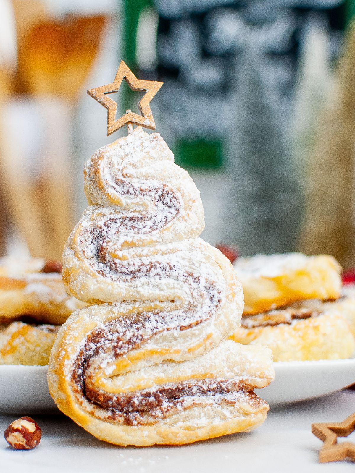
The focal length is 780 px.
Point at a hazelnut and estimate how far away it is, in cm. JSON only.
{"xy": [23, 434], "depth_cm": 27.1}
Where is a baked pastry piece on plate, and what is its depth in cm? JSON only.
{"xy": [152, 311], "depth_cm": 28.1}
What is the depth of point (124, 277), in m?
0.28
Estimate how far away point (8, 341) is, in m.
0.32
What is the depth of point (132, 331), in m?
0.28
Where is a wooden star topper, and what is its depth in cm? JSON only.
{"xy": [128, 114], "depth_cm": 29.8}
